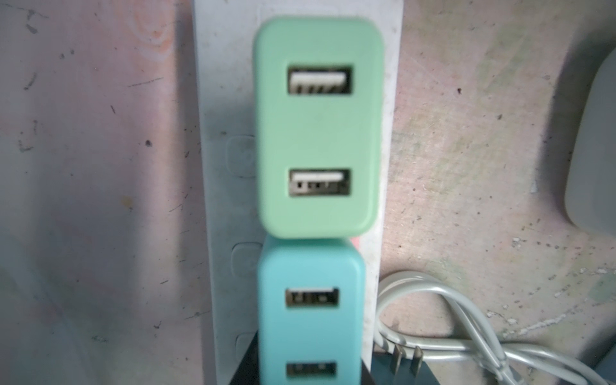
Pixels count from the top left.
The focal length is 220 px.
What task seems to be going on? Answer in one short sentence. A USB charger seems to be getting plugged into or removed from a power strip.
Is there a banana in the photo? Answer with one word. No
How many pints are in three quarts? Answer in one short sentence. There are six pints in three quarts.
Report the depth value at the spot at [109, 38]. (in inches) 4 inches.
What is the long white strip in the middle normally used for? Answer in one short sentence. It is normally used to supply power to several plugged-in devices at once.
